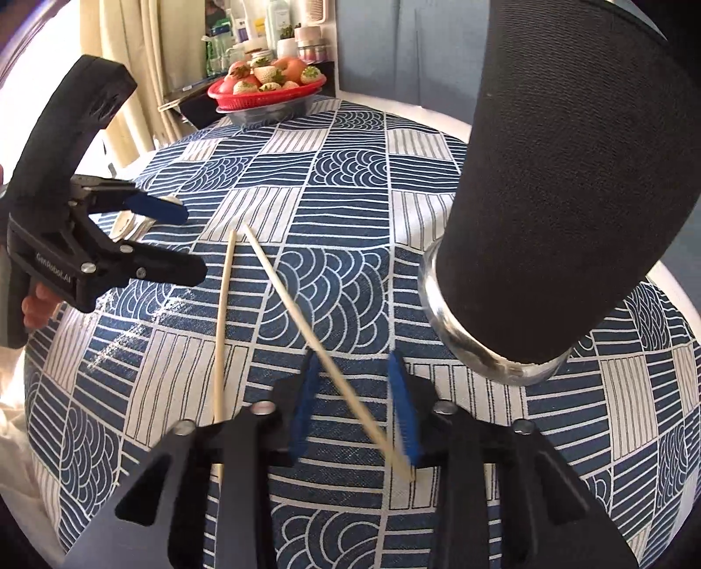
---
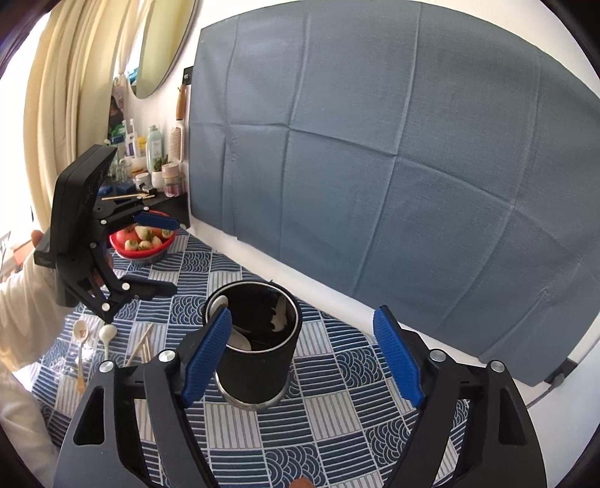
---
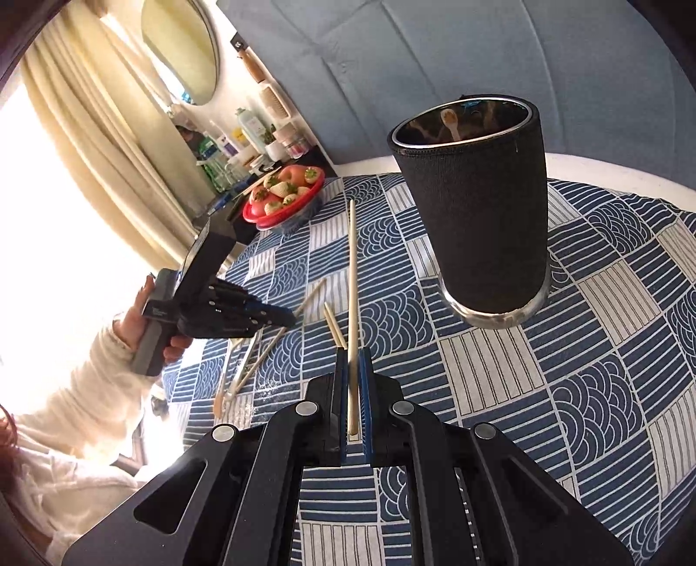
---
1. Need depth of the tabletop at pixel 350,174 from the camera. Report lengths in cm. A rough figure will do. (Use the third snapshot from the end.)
23 centimeters
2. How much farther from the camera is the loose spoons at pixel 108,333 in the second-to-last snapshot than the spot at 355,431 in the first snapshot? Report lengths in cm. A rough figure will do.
18 centimeters
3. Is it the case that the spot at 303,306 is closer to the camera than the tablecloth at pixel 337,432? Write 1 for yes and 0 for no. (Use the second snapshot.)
0
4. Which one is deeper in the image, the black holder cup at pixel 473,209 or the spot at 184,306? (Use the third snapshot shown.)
the spot at 184,306
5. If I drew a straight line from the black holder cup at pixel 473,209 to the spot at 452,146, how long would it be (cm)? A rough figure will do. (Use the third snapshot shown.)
4 centimeters
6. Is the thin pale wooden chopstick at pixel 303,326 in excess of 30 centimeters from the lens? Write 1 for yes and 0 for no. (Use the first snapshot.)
0
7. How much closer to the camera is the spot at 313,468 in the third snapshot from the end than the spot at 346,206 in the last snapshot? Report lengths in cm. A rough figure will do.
38 centimeters
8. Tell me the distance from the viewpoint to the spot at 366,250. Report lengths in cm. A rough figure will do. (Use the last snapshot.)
36 centimeters
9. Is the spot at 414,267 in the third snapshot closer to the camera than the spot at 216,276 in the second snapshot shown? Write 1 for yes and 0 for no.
1
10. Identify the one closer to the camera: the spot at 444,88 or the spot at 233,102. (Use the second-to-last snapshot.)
the spot at 444,88
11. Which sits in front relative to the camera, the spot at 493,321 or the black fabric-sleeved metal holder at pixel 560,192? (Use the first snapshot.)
the black fabric-sleeved metal holder at pixel 560,192
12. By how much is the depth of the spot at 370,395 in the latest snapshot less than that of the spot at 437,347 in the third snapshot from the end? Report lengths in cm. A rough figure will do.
5 centimeters
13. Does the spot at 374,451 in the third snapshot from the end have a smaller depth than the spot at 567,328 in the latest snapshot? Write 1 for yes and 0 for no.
1
